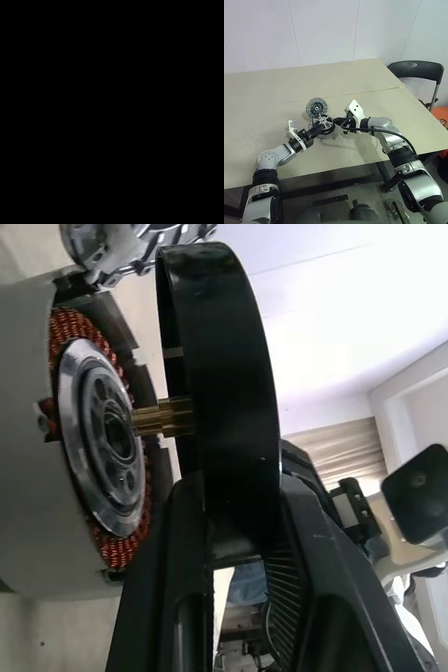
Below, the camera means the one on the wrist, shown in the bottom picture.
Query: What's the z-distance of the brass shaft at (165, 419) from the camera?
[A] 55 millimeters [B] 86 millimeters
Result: [B]
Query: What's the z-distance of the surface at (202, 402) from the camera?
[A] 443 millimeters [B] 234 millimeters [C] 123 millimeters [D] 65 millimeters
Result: [D]
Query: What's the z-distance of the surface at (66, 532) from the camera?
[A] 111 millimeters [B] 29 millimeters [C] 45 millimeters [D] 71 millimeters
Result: [D]
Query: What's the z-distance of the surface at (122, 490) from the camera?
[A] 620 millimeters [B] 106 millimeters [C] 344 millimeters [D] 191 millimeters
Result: [B]
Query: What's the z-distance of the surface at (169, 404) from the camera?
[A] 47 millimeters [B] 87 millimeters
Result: [B]
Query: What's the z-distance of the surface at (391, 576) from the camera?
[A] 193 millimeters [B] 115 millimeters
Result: [A]
